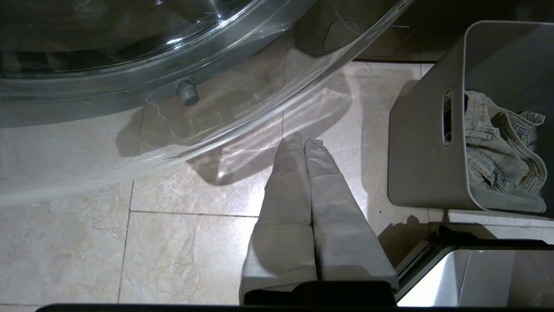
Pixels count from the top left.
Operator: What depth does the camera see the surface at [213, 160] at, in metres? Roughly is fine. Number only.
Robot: 0.66
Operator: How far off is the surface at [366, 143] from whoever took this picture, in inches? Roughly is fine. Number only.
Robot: 26
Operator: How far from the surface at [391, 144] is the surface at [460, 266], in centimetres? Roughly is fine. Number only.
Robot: 29
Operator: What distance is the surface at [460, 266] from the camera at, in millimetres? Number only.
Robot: 425
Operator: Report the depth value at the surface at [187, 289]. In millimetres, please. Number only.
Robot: 612
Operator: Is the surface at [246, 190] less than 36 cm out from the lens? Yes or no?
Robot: no
